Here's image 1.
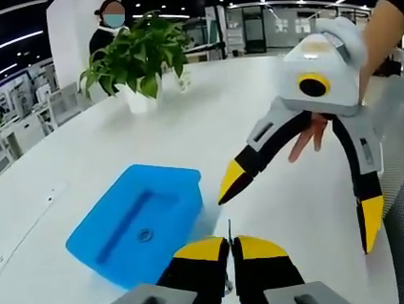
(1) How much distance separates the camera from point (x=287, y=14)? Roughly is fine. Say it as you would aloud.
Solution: four hundred thirty-six centimetres
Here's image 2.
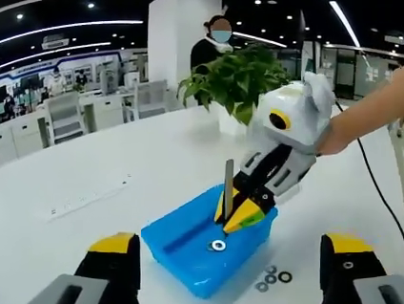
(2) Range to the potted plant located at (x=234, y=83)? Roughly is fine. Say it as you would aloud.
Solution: sixty-one centimetres
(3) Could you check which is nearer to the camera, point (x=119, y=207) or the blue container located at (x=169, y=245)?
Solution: the blue container located at (x=169, y=245)
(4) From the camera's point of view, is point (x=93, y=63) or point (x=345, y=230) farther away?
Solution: point (x=93, y=63)
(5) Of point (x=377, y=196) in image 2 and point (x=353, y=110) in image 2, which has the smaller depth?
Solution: point (x=353, y=110) in image 2
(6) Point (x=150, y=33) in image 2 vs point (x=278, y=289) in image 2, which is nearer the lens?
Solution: point (x=278, y=289) in image 2
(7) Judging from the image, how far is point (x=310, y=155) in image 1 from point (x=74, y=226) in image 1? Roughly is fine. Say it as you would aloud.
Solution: forty-three centimetres
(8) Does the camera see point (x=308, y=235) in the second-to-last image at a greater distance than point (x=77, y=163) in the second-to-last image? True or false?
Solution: false
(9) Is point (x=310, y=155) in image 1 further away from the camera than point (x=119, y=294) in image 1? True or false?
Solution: true
